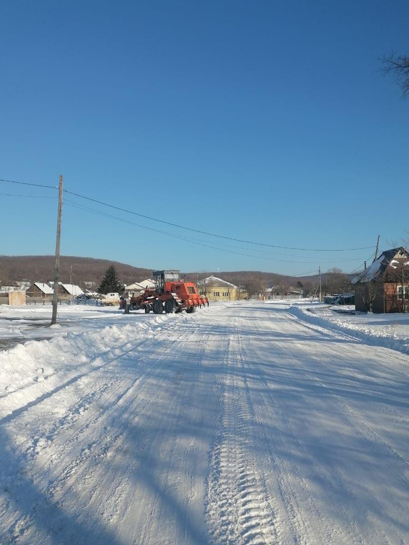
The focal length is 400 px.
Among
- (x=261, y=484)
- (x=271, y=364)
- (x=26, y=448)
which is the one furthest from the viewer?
(x=271, y=364)

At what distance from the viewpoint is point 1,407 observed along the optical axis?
6.32m

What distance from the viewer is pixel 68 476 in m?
4.22

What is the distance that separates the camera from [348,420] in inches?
232

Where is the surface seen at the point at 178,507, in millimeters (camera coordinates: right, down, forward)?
(-234, 2144, 3647)

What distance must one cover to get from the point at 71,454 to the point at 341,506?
3037mm

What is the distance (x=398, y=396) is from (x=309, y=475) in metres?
3.94

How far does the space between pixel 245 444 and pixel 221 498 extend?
130 cm

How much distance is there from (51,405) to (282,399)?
394cm

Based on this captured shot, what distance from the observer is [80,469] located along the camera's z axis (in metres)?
4.38

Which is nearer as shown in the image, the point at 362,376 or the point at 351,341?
the point at 362,376

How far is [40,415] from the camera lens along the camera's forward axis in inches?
239

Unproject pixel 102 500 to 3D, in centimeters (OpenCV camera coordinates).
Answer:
(-96, 215, 376)

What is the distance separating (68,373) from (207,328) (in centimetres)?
1205

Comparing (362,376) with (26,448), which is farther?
(362,376)

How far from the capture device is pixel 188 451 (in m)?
4.85

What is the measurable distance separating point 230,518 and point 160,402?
3.64m

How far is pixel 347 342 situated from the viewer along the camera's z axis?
15.5 meters

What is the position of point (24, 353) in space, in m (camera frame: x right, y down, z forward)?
(-4.34, 1.96, 9.67)

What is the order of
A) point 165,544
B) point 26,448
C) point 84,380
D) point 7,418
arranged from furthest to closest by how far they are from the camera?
point 84,380, point 7,418, point 26,448, point 165,544

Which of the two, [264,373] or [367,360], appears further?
[367,360]

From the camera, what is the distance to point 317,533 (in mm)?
3261

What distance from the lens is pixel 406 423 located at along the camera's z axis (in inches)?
228
